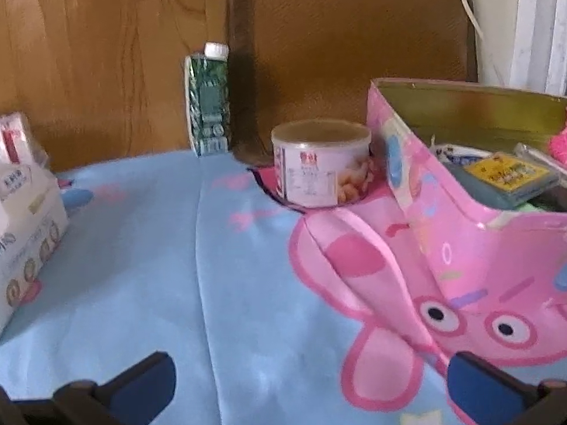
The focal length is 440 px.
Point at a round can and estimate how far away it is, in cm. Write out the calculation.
Position in the image: (320, 162)
Opposite edges: (274, 166), (367, 160)
Size in pixels = √((367 − 274)² + (166 − 160)²) = 93 px
Real size ≈ 7.8 cm
Depth = focal length × real size / size in pixels = 440 × 7.8 / 93 = 36.9 cm
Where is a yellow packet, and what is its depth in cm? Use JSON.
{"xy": [510, 173], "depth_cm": 32.6}
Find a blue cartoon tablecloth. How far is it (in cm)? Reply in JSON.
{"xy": [202, 296], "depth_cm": 26.1}
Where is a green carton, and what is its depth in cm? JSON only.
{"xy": [207, 104], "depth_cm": 47.1}
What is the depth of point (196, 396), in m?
0.198
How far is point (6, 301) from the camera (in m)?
0.226
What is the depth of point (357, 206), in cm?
35.4
